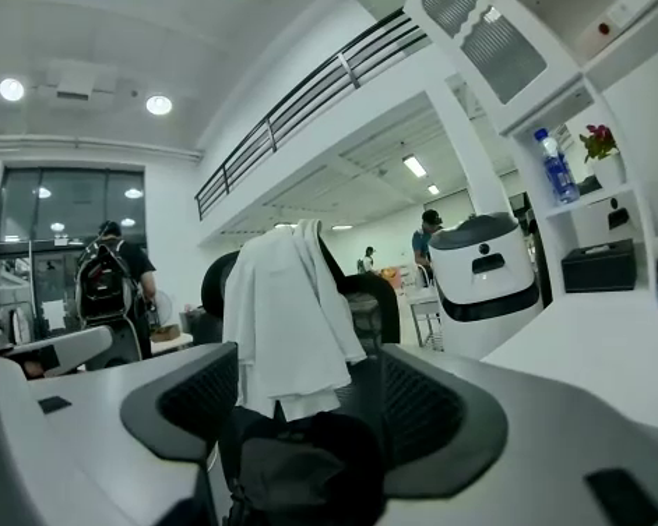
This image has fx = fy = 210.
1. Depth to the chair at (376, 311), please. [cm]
45.9 cm
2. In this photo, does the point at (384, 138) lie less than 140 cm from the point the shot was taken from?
No
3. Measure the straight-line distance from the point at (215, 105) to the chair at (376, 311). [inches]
212.0 in
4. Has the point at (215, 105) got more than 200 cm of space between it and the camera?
Yes
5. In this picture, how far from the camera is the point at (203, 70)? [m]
2.650 m
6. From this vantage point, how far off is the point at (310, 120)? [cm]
251.9 cm
